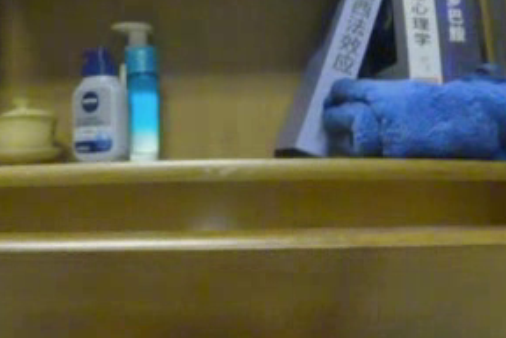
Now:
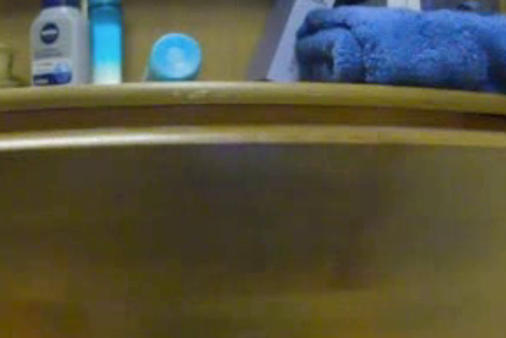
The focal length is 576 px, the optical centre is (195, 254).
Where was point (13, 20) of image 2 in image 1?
[55, 87]
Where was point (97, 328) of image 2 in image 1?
out of view
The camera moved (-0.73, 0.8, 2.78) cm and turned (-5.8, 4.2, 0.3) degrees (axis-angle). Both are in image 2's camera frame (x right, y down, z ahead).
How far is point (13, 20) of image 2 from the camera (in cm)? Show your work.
Match in image 1: (55, 87)
Lens distortion: too large to triangulate
Depth by eye ≈ 58.5 cm
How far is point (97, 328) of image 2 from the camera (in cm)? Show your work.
Match in image 1: out of view, so can't triangulate
Depth by eye ≈ 12.6 cm
